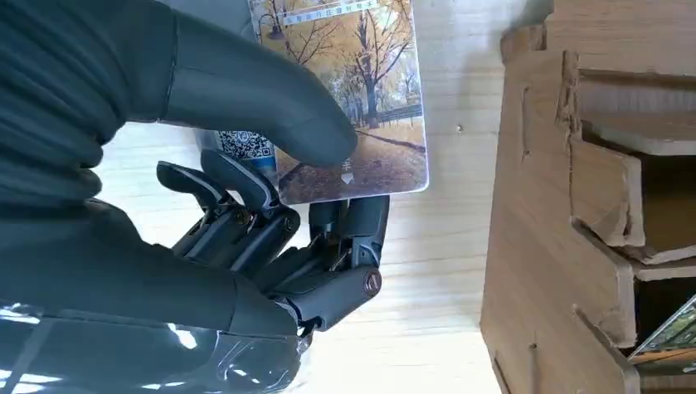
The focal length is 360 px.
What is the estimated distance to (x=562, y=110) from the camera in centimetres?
11.0

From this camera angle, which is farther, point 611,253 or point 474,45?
point 474,45

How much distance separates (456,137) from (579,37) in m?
0.058

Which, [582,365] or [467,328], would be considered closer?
[582,365]

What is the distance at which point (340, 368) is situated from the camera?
0.227 metres

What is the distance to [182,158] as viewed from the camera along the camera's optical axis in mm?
179

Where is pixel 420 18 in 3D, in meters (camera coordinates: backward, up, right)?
(-0.147, 0.073, 0.029)

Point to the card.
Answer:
(362,81)

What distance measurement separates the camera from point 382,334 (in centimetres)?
21.4

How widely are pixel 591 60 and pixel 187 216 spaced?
0.195m

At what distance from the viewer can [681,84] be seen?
13.0 cm

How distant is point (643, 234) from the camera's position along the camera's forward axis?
0.088 metres

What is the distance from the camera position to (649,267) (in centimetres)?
8.9

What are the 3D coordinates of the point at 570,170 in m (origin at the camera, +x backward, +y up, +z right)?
(-0.108, 0.008, 0.067)

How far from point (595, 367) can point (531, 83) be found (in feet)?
0.308

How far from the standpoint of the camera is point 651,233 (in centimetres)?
9.3

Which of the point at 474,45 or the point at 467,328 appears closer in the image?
the point at 474,45

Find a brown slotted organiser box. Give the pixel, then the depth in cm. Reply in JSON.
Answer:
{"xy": [577, 206], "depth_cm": 10.6}

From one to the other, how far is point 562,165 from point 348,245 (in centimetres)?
7.6
